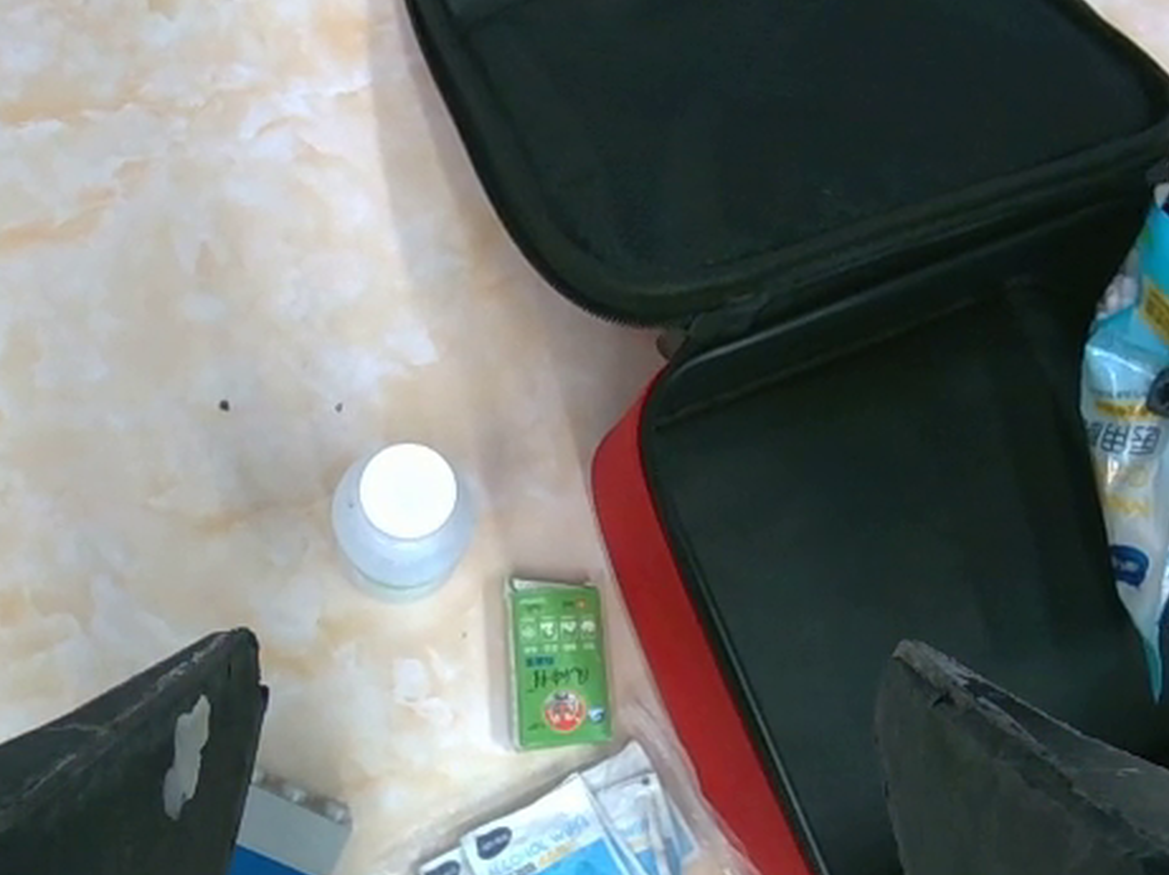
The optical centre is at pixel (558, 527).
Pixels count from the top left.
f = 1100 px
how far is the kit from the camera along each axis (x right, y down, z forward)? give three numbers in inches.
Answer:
(3.7, -5.5, 15.4)
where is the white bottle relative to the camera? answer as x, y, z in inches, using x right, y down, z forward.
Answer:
(-1.8, -0.3, 12.7)
